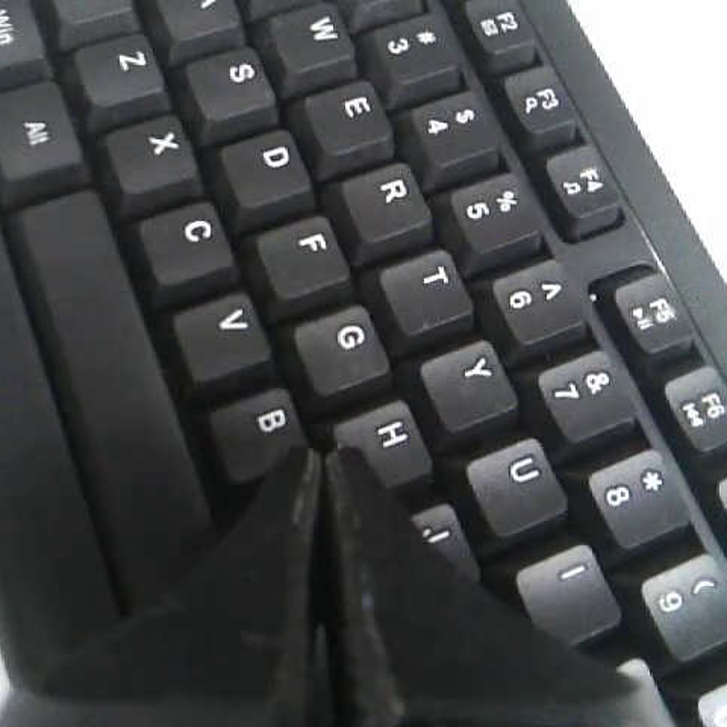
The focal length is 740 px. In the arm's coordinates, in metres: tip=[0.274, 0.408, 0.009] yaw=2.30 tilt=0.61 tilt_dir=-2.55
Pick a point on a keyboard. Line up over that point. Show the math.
Keyboard: pixel (214, 235)
Where the gripper would land: (318, 542)
Offset right in the picture ≈ -0.019 m
Offset up in the picture ≈ 0.055 m
Picture right, in the arm's axes = (cos(yaw), sin(yaw)) = (cos(2.30), sin(2.30)) = (-0.666, 0.746)
Picture up, in the arm's axes = (-sin(yaw), cos(yaw)) = (-0.746, -0.666)
Move = offset right × picture right + offset up × picture up = -0.019 × (-0.666, 0.746) + 0.055 × (-0.746, -0.666) = (-0.028, -0.051) m
New position = tip + move = (0.274, 0.408) + (-0.028, -0.051) = (0.246, 0.357) m
Distance to move = √((-0.028)² + (-0.051)²) = 0.058 m
Already lined up (within 0.02 m)? 0.058 ≥ 0.02, so no
